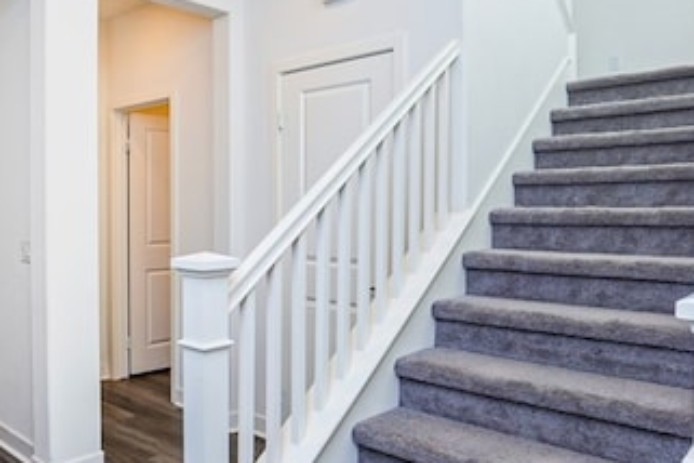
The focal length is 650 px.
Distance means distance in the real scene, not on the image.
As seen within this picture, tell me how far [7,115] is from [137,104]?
50.1 inches

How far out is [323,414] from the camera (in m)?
2.16

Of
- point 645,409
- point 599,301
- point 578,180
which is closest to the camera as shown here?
point 645,409

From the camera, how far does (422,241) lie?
2850 mm

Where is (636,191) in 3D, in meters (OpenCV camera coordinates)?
(1.20, -0.17, 3.01)

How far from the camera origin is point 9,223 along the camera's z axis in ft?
10.3

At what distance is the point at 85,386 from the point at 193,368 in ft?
4.90

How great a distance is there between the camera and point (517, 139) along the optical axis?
344 cm

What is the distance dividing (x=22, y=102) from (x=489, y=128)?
2270 mm

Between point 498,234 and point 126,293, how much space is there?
2.71 metres

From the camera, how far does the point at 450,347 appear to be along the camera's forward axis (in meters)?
2.67

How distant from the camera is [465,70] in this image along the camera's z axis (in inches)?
118

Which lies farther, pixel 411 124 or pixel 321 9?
pixel 321 9

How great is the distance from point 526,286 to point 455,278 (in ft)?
0.91

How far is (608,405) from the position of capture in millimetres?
2044

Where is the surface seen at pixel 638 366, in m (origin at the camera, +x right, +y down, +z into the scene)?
(0.90, 0.43, 2.26)

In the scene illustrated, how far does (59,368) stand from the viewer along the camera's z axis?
2.82 metres

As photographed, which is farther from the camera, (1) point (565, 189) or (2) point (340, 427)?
(1) point (565, 189)

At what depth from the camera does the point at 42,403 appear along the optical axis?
2.82 m

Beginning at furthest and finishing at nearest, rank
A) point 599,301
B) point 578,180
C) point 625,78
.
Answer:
point 625,78
point 578,180
point 599,301

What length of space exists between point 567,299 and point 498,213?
0.59m

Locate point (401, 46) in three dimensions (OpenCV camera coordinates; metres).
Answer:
(0.23, -0.87, 3.11)

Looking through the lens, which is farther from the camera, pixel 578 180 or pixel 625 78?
pixel 625 78
